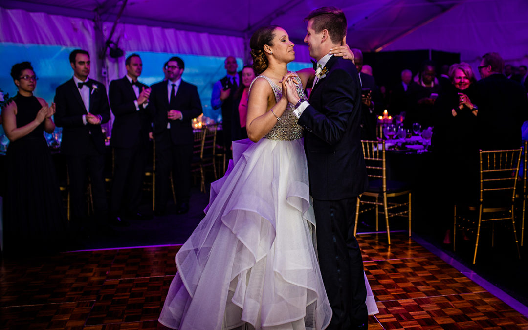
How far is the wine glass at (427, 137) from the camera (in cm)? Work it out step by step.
Endpoints: (430, 126), (425, 149)
Actual span ≈ 26.2 cm
Apparent span = √((430 - 425)² + (149 - 126)²) = 24 px
Focal length ≈ 430 px
Distance from the camera = focal length × actual span / apparent span = 430 × 26.2 / 24 = 469.4 cm
